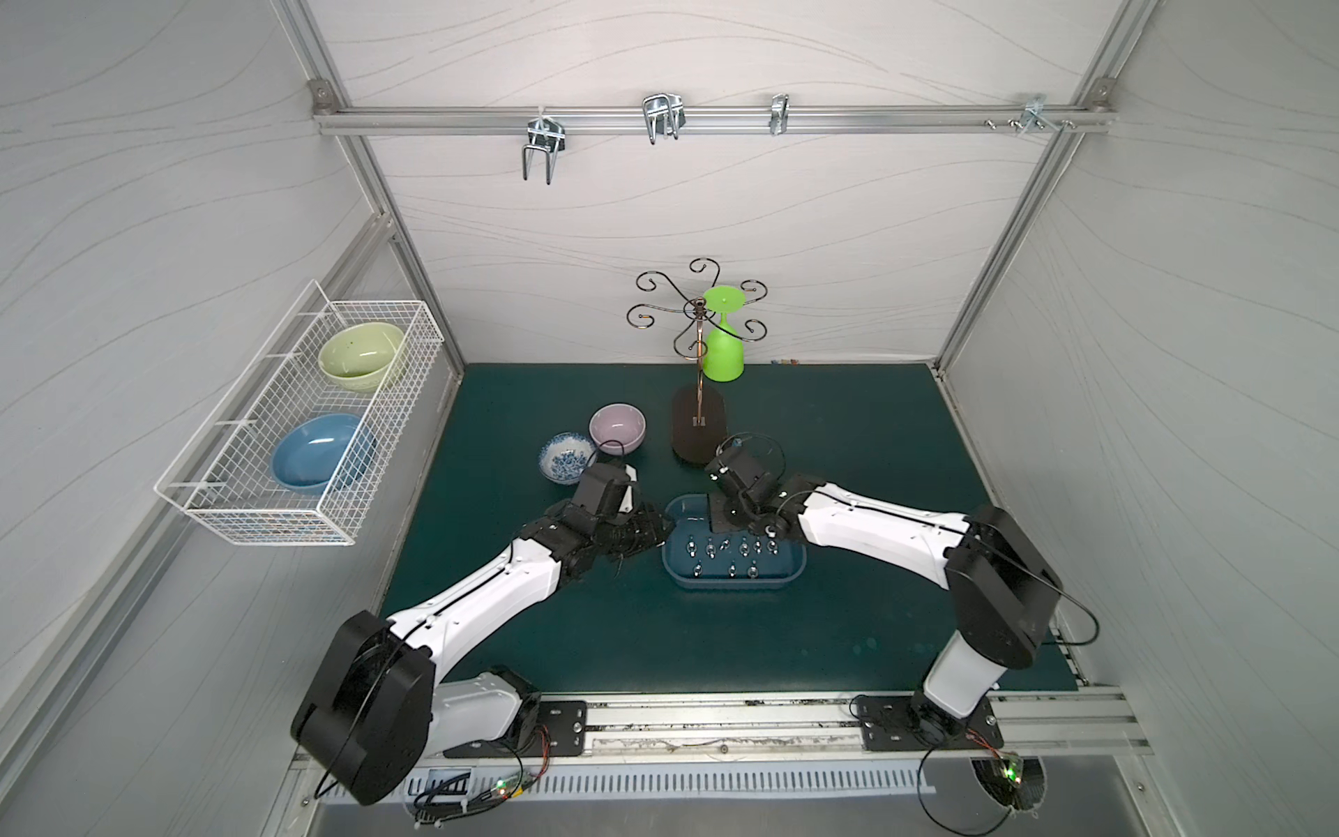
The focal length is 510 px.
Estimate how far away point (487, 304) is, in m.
1.12
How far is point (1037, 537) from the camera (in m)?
0.97
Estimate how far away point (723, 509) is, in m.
0.80
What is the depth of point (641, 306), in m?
0.86
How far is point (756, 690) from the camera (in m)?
0.79
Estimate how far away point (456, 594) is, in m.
0.50
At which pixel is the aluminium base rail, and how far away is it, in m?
(1118, 718), 0.785 m
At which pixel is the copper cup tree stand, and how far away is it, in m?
(699, 416), 1.091 m
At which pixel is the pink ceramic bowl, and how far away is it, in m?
(616, 428), 1.070 m
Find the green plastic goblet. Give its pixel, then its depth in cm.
(723, 353), 94.9 cm
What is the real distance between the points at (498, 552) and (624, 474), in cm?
19.7
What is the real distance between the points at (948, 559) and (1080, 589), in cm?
60.3
